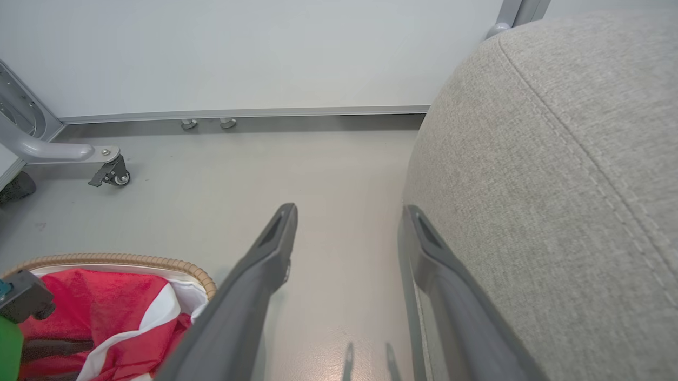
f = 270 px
Answer this for the image: pixel x=360, y=299 closer to the camera than pixel x=72, y=285? Yes or no? -> No.
Tell me: pixel x=563, y=164 or pixel x=45, y=132, which is nearer the camera? -> Pixel x=563, y=164.
What depth would a depth sensor at the camera report for pixel x=56, y=187 (mm)? -> Roughly 570 millimetres.
